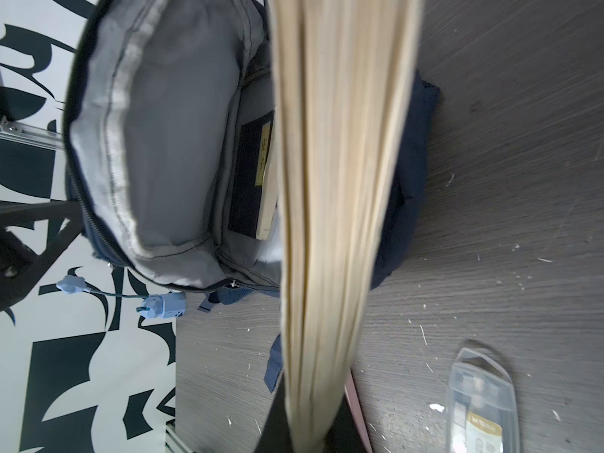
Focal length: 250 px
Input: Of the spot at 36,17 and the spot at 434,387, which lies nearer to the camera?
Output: spot at 434,387
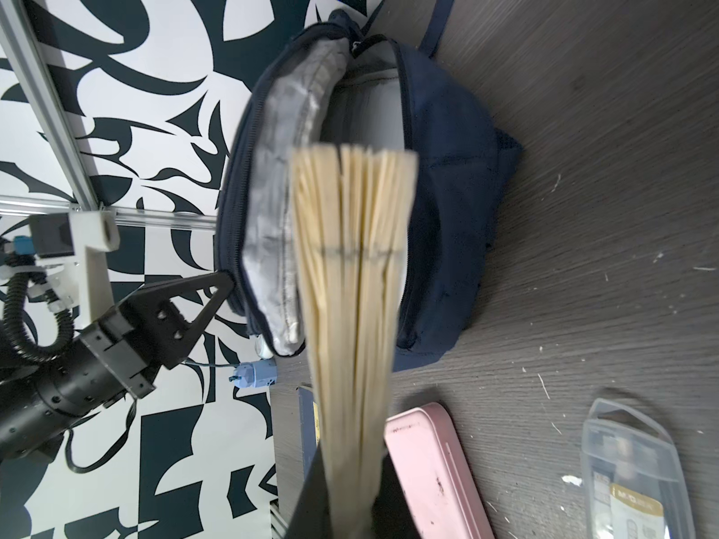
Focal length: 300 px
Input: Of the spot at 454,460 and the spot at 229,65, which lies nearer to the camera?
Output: spot at 454,460
